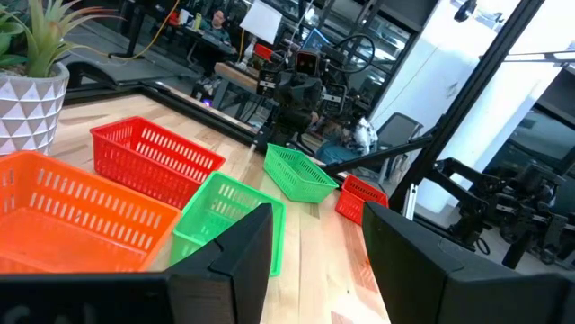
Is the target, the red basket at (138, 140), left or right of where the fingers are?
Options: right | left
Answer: left
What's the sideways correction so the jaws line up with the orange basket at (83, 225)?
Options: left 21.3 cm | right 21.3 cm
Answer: left 21.3 cm
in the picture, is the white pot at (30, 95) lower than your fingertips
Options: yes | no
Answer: no
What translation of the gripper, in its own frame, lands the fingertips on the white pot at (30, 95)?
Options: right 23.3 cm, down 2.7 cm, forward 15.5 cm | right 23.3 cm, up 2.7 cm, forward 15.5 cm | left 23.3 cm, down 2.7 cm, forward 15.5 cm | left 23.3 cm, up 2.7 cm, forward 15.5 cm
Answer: left 23.3 cm, up 2.7 cm, forward 15.5 cm
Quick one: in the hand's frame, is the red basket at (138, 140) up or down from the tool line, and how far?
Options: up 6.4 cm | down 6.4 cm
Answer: down 6.4 cm
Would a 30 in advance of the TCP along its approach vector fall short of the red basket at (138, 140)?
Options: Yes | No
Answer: No
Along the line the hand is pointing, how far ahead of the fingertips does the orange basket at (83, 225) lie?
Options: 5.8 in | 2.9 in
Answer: 5.8 in
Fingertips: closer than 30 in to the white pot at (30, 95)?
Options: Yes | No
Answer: Yes
